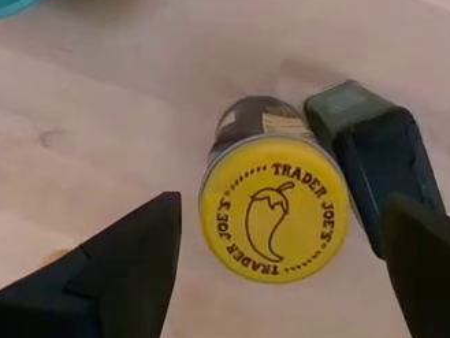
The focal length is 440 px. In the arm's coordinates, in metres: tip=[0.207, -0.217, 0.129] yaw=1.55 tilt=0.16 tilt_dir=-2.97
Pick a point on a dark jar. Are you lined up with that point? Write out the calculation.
Dark jar: at (374, 158)
Where the gripper would land: (277, 175)
Gap right in the image ≈ 0.037 m
Gap up in the image ≈ -0.002 m
Image right, in the arm's axes = (cos(yaw), sin(yaw)) = (cos(1.55), sin(1.55)) = (0.021, 1.000)
Image up, in the arm's axes = (-sin(yaw), cos(yaw)) = (-1.000, 0.021)
Move = gap right × image right + gap up × image up = 0.037 × (0.021, 1.000) + (-0.002) × (-1.000, 0.021) = (0.003, 0.037) m
Goal = tip + move = (0.207, -0.217) + (0.003, 0.037) = (0.210, -0.180) m
Distance to move = √(0.003² + 0.037²) = 0.037 m
Lined up (within 0.02 m)? 0.037 ≥ 0.02, so no
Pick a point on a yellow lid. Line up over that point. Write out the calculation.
Yellow lid: at (275, 212)
Where the gripper would land: (277, 175)
Gap right in the image ≈ -0.001 m
Gap up in the image ≈ -0.012 m
Image right, in the arm's axes = (cos(yaw), sin(yaw)) = (cos(1.55), sin(1.55)) = (0.021, 1.000)
Image up, in the arm's axes = (-sin(yaw), cos(yaw)) = (-1.000, 0.021)
Move = gap right × image right + gap up × image up = -0.001 × (0.021, 1.000) + (-0.012) × (-1.000, 0.021) = (0.012, -0.001) m
Goal = tip + move = (0.207, -0.217) + (0.012, -0.001) = (0.219, -0.218) m
Distance to move = √(0.012² + (-0.001)²) = 0.012 m
Already lined up (within 0.02 m)? 0.012 < 0.02, so yes
